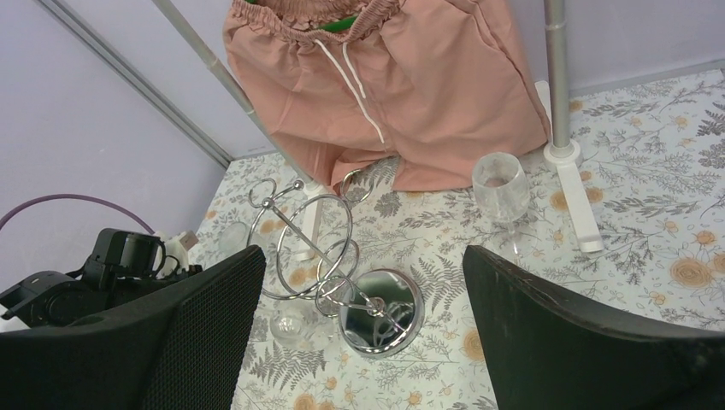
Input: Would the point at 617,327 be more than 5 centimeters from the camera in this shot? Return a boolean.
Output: True
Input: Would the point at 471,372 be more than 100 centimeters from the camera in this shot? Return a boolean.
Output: False
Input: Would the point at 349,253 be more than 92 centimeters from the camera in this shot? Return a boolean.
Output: False
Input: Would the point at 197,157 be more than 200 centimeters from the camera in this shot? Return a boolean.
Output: False
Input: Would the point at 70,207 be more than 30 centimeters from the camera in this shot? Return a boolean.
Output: True
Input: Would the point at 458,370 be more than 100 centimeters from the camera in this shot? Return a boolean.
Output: False
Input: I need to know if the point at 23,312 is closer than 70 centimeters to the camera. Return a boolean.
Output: True
